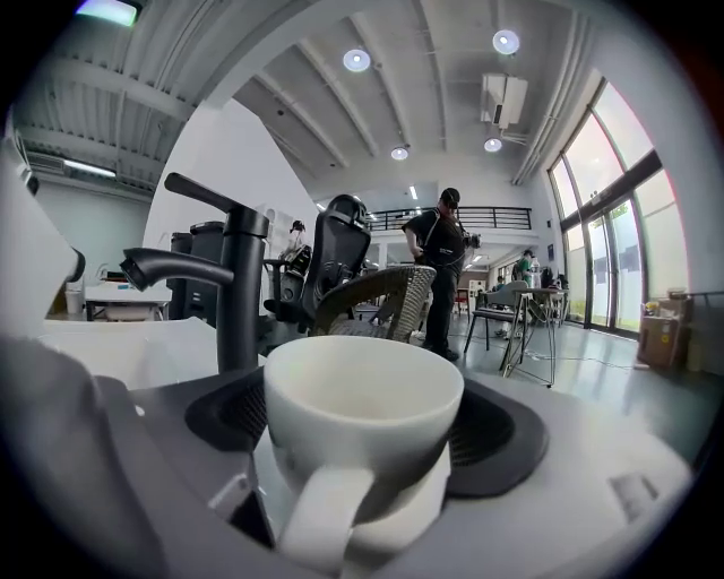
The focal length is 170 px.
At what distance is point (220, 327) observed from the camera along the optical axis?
0.13 m

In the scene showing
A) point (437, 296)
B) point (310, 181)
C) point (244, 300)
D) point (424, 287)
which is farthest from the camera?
point (310, 181)

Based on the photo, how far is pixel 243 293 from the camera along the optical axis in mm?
132

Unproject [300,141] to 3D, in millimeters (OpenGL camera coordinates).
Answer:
(-2049, 5128, -4874)

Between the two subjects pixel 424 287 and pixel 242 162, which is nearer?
pixel 424 287

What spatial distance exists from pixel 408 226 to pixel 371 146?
5818 mm

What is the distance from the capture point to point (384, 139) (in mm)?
5001

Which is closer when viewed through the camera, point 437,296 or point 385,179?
point 437,296

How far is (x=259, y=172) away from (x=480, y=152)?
252.01 inches

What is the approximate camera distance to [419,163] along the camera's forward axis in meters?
5.04

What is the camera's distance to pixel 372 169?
5.78 metres

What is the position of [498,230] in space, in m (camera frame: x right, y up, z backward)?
(4.202, 1.659, -4.147)

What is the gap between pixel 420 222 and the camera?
1.49 metres

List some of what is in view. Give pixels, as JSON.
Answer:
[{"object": "cup", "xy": [365, 398]}]

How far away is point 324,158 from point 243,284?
777.8 cm

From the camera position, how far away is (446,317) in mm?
1438

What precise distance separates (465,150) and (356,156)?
4039 mm

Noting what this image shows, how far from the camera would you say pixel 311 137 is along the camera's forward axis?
476.5 cm
